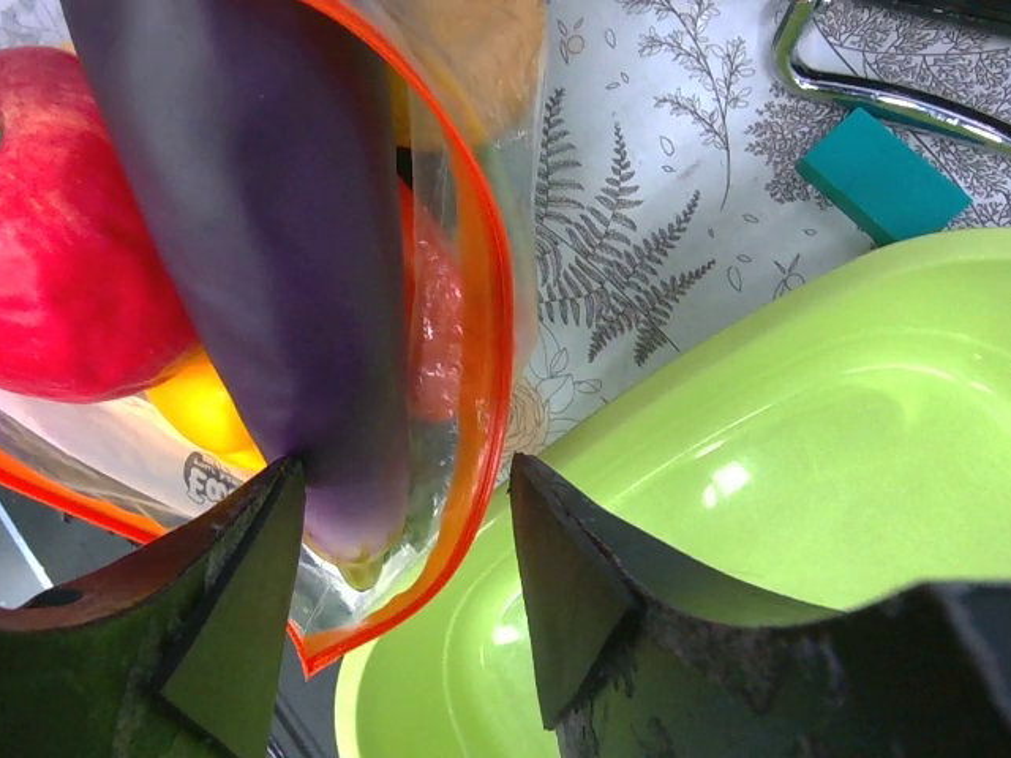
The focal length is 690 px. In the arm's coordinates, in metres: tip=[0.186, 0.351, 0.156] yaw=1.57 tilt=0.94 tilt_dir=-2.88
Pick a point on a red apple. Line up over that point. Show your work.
Red apple: pixel (15, 256)
Where the gripper would land: (414, 468)
Gap right in the image ≈ -0.057 m
Gap up in the image ≈ 0.042 m
Image right, in the arm's axes = (cos(yaw), sin(yaw)) = (cos(1.57), sin(1.57)) = (0.001, 1.000)
Image up, in the arm's axes = (-sin(yaw), cos(yaw)) = (-1.000, 0.001)
Move = gap right · image right + gap up · image up = -0.057 · (0.001, 1.000) + 0.042 · (-1.000, 0.001) = (-0.042, -0.057) m
Goal = tip + move = (0.186, 0.351) + (-0.042, -0.057) = (0.144, 0.294) m
Distance to move = √((-0.042)² + (-0.057)²) = 0.071 m
Lined up before the move (within 0.02 m)? 0.071 ≥ 0.02, so no
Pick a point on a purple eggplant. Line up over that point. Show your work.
Purple eggplant: pixel (242, 90)
Where the gripper would land: (414, 468)
Gap right in the image ≈ -0.001 m
Gap up in the image ≈ 0.059 m
Image right, in the arm's axes = (cos(yaw), sin(yaw)) = (cos(1.57), sin(1.57)) = (0.001, 1.000)
Image up, in the arm's axes = (-sin(yaw), cos(yaw)) = (-1.000, 0.001)
Move = gap right · image right + gap up · image up = -0.001 · (0.001, 1.000) + 0.059 · (-1.000, 0.001) = (-0.059, -0.001) m
Goal = tip + move = (0.186, 0.351) + (-0.059, -0.001) = (0.127, 0.350) m
Distance to move = √((-0.059)² + (-0.001)²) = 0.059 m
Lined up before the move (within 0.02 m)? 0.059 ≥ 0.02, so no
